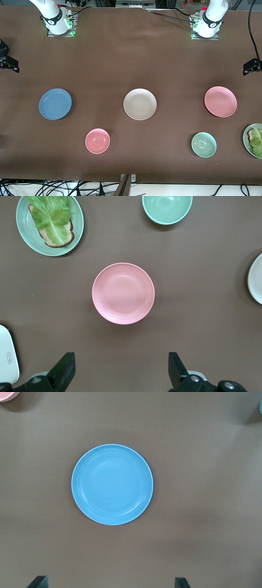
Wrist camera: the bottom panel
If I'm looking through this camera, how far away is the blue plate at pixel (x=112, y=483)? Use centimetres. Digits only.
54.3
Please tell me the depth of pixel (x=158, y=514) as seen from the camera. Use centimetres. Digits only.
56.1
Distance of pixel (x=201, y=574) from the lens? Use centimetres. Digits only.
58.8
What distance separates pixel (x=196, y=505) from the camera? Use centimetres. Digits only.
55.9
how far between pixel (x=201, y=574) and the blue plate at pixel (x=112, y=483)
Use centimetres. Digits only.
35.5
